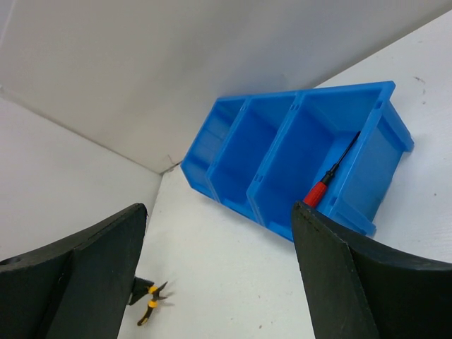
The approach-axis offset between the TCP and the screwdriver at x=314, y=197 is 180 millimetres.
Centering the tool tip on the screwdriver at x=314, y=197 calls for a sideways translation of 149 millimetres to the right.
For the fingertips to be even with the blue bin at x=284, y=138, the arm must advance 248 millimetres.
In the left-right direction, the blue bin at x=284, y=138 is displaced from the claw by 99 millimetres to the right.
